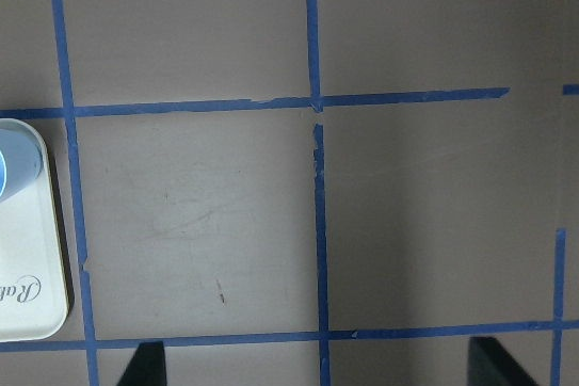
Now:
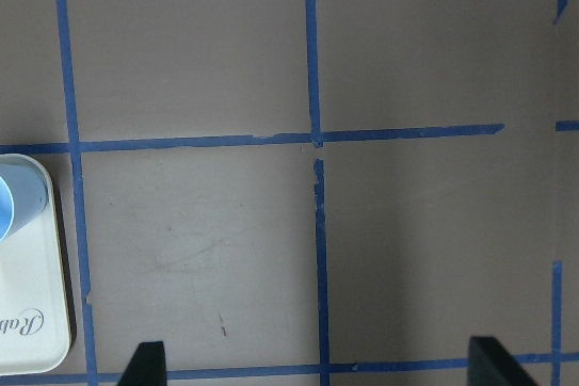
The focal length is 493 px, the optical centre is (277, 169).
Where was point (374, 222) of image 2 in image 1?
[375, 188]
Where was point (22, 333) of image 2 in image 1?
[20, 300]
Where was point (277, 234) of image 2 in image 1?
[276, 200]
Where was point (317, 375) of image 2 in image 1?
[316, 342]
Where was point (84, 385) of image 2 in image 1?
[83, 352]
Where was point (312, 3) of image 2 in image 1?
out of view
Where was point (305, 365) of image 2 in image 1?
[304, 332]
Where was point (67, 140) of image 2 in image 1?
[61, 104]
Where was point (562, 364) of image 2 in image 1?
[563, 331]
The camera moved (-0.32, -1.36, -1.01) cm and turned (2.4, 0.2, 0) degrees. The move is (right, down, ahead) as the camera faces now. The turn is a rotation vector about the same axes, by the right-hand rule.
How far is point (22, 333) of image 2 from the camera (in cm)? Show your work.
Same point in image 1: (20, 300)
Lens distortion: small
With the camera's turn undone = (20, 300) rotated by (-2.4, -0.2, 0) degrees = (15, 323)
Shift in y = 323 - 333 = -10 px
Pixels from centre = 323 - 169 = 154 px
Depth = (focal length * move down - pixels from centre * move ahead) / shift = (493 * (-1.36) - 154 * (-1.01)) / (-10) = (-670.48 - (-155.54)) / (-10) = -514.94 / (-10) = 51.5 cm
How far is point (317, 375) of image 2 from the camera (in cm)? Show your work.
Same point in image 1: (316, 342)
Lens distortion: small
With the camera's turn undone = (316, 342) rotated by (-2.4, -0.2, 0) degrees = (315, 366)
Shift in y = 366 - 375 = -9 px, too small to triangulate
Depth by eye ~ 51.7 cm
